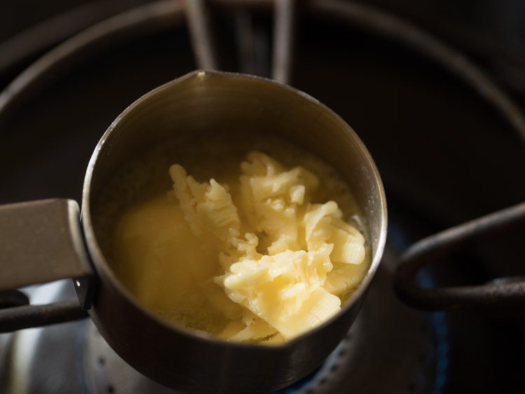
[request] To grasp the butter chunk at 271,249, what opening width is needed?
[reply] ~0.045 m
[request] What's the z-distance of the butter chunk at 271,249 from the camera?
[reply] ~0.288 m
